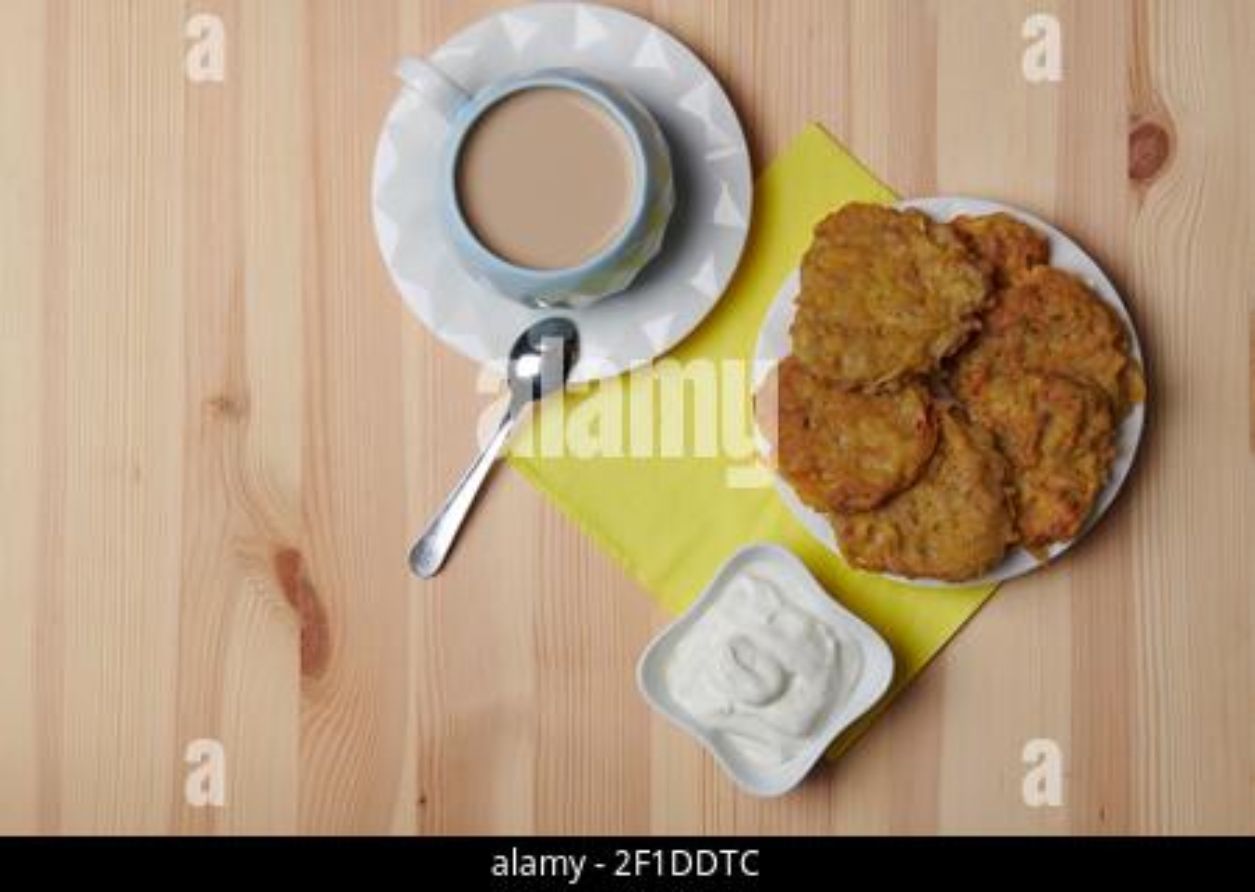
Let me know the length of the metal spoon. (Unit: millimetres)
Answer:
134 millimeters.
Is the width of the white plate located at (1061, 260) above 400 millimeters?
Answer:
No.
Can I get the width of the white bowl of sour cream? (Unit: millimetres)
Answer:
111 millimeters.
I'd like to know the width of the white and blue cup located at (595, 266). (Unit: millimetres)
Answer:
137 millimeters.
